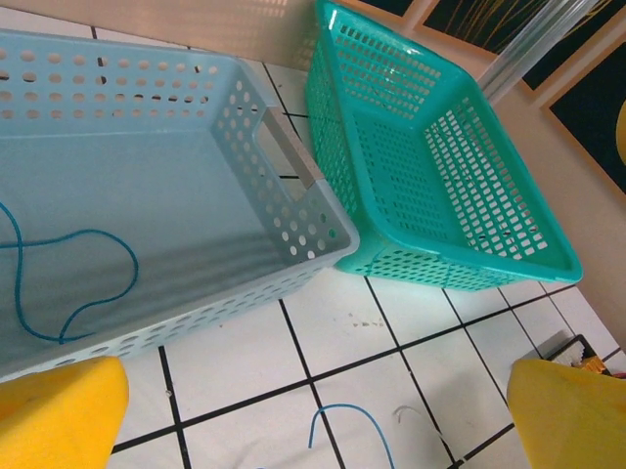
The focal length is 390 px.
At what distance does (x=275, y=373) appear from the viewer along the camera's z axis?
0.931 ft

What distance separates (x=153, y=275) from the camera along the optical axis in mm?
279

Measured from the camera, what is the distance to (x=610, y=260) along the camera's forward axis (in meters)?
0.60

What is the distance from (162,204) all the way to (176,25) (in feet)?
0.79

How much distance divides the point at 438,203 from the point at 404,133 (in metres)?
0.13

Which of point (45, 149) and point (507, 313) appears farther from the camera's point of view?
point (507, 313)

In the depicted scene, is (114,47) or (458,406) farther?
(458,406)

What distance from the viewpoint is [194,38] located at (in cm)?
44.8

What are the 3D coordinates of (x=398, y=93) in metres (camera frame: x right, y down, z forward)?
(0.126, -0.207, 0.556)

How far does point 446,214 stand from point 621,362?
0.32 metres

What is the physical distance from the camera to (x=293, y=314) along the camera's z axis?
0.32 m

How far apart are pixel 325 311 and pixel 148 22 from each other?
35.9 cm

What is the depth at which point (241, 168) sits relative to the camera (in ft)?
1.18

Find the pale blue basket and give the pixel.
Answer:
(293, 186)

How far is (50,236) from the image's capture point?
0.26 metres

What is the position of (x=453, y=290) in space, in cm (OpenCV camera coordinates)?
(16.0, 6.1, 43.4)

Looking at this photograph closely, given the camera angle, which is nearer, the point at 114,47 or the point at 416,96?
the point at 114,47

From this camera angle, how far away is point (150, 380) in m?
0.24
